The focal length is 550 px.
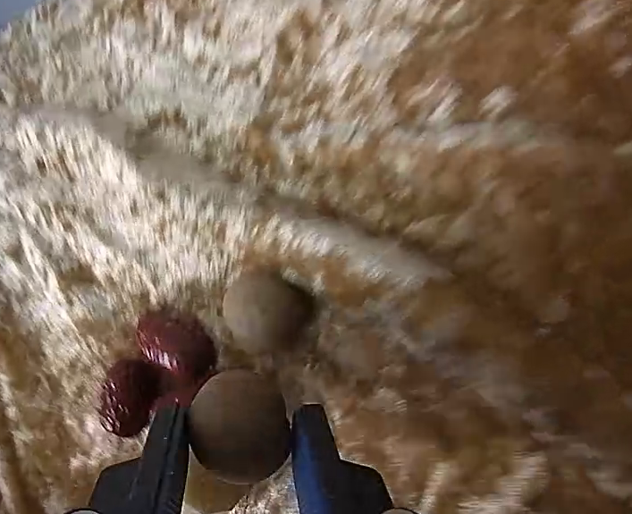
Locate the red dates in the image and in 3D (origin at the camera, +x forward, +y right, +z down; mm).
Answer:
(164, 357), at (162, -46, 31)

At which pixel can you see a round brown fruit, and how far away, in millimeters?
(241, 425), 108 millimeters

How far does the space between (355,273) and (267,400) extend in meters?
0.037

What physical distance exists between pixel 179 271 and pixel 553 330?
0.117 metres

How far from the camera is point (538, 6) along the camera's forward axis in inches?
5.01

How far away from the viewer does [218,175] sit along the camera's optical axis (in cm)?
16.8

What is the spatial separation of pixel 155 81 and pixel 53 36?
0.104 meters

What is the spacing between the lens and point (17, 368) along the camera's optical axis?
205mm

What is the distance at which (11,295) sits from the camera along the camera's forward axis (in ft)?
0.728

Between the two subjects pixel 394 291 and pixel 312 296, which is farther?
pixel 312 296

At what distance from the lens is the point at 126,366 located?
171 mm

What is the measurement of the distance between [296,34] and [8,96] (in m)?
0.181

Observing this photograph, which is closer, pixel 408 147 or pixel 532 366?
pixel 532 366

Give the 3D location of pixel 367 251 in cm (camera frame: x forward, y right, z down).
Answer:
(13.1, 1.2, -0.1)

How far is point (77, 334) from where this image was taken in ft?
0.649

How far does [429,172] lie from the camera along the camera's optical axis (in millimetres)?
135

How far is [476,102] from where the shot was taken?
0.133 meters

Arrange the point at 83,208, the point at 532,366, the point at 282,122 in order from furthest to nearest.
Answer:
the point at 83,208, the point at 282,122, the point at 532,366

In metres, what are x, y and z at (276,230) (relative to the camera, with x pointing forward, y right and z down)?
(0.143, -0.010, -0.007)
